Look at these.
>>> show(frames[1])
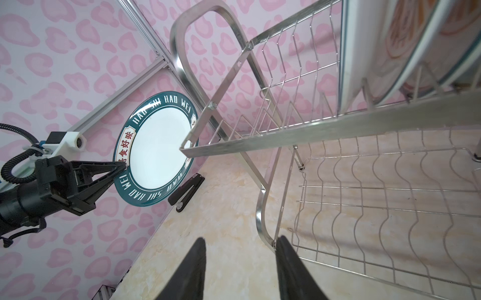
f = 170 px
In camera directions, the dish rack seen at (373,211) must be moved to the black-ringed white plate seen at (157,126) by 42.5 centimeters to the left, 15.7 centimeters up and 0.7 centimeters forward.
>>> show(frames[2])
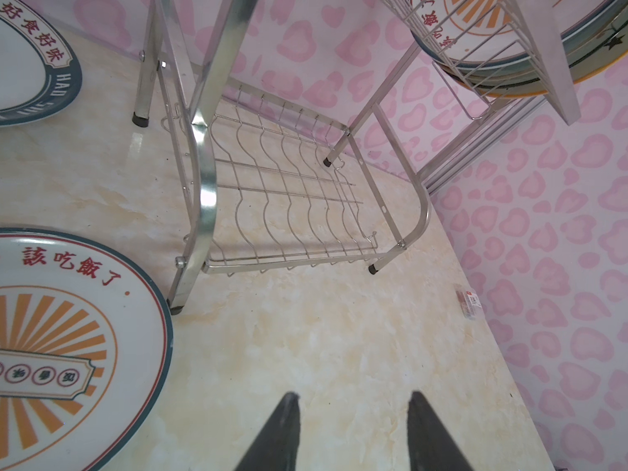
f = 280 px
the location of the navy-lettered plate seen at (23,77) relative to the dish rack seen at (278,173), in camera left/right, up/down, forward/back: 20.3 centimeters to the left, 4.4 centimeters up and 18.5 centimeters back
